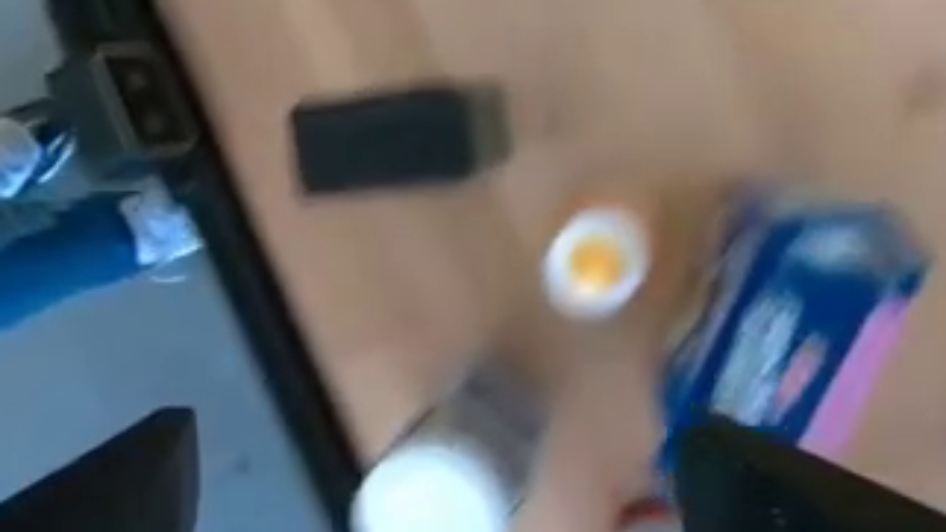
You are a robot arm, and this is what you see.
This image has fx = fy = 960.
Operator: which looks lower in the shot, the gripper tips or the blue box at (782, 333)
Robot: the gripper tips
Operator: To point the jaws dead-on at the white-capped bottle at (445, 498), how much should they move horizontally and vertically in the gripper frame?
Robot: right: 1.5 centimetres, down: 10.1 centimetres
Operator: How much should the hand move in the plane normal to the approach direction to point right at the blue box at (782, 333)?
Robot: right: 9.0 centimetres, down: 3.3 centimetres
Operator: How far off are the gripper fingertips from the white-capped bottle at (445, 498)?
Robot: 17.9 centimetres
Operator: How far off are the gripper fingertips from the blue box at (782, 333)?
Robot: 14.7 centimetres
